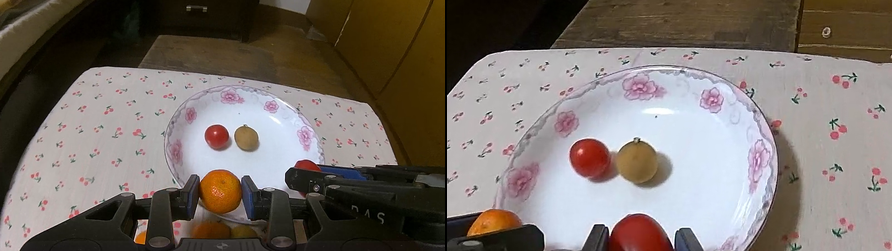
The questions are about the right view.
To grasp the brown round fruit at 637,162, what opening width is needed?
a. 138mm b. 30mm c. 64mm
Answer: b.
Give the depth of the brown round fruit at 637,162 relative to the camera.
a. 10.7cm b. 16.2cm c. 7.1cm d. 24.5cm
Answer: d.
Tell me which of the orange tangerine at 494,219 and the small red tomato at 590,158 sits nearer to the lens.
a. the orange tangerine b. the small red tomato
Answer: a.
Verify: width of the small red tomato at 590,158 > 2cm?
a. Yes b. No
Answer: a.
